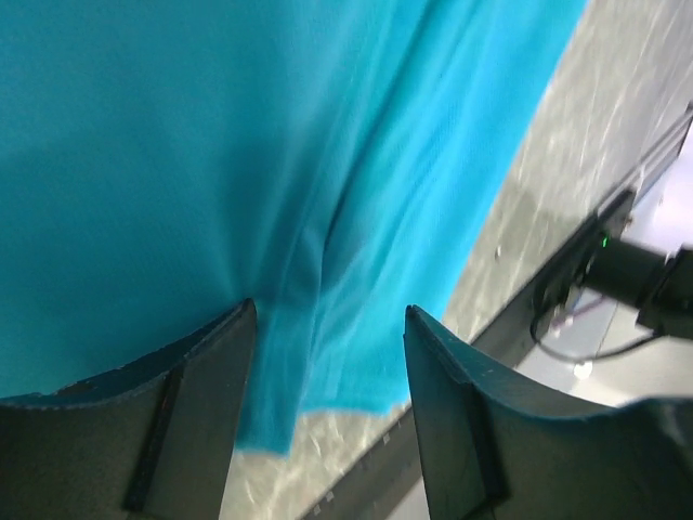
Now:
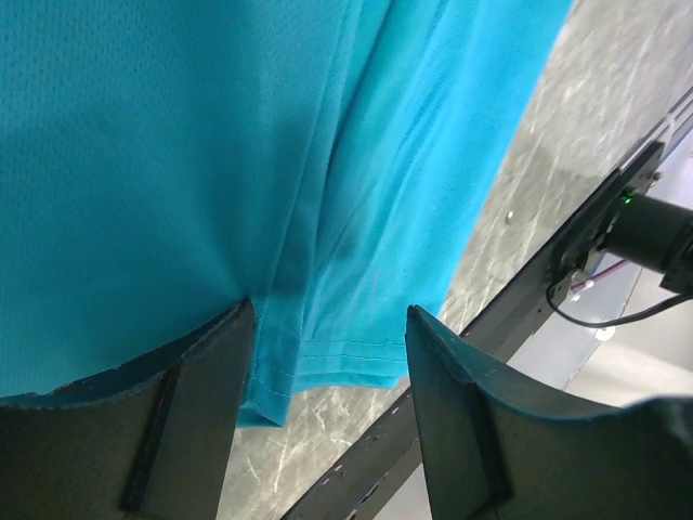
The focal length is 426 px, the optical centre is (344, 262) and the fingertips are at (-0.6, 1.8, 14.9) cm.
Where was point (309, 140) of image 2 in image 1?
[321, 170]
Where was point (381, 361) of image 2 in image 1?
[376, 388]
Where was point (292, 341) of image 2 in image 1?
[298, 360]
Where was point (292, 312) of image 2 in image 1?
[300, 331]
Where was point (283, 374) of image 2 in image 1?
[286, 392]
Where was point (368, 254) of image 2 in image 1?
[370, 284]
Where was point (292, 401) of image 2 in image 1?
[293, 425]
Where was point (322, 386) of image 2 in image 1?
[320, 410]
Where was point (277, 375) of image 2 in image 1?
[281, 393]
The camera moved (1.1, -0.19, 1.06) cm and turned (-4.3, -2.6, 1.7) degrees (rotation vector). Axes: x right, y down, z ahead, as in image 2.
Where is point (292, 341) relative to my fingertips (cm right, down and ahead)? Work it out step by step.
In image 1: (298, 360)
Lens distortion: small
Without the rotation = (298, 360) rotated by (4.3, 2.6, -1.7) degrees = (320, 328)
Disparity in x = 320 - 292 = 28 px
Pixels from centre = 320 - 344 = -24 px
Depth = (focal length * move right - pixels from centre * move ahead) / disparity = (426 * 1.1 - (-24) * 1.06) / 28 = (468.6 - (-25.44)) / 28 = 494.04 / 28 = 17.6 cm
Right of the camera = (x - centre x) * depth / focal length = (292 - 344) * 17.6 / 426 = -2.1 cm
Down from the camera = (y - centre y) * depth / focal length = (341 - 262) * 17.6 / 426 = 3.3 cm
Offset = (right, down, depth) - fingertips = (-2.1, 3.3, 17.6) - (-0.6, 1.8, 14.9) = (-1.5, 1.5, 2.7) cm
Between the fingers? no
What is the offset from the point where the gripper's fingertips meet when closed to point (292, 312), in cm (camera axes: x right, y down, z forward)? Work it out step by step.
In image 1: (300, 331)
Lens distortion: small
Without the rotation = (300, 331) rotated by (4.3, 2.6, -1.7) degrees = (321, 299)
Disparity in x = 321 - 292 = 29 px
Pixels from centre = 321 - 344 = -23 px
Depth = (focal length * move right - pixels from centre * move ahead) / disparity = (426 * 1.1 - (-23) * 1.06) / 29 = (468.6 - (-24.38)) / 29 = 492.98 / 29 = 17.0 cm
Right of the camera = (x - centre x) * depth / focal length = (292 - 344) * 17.0 / 426 = -2.1 cm
Down from the camera = (y - centre y) * depth / focal length = (312 - 262) * 17.0 / 426 = 2.0 cm
Offset = (right, down, depth) - fingertips = (-2.1, 2.0, 17.0) - (-0.6, 1.8, 14.9) = (-1.5, 0.2, 2.1) cm
Between the fingers? maybe
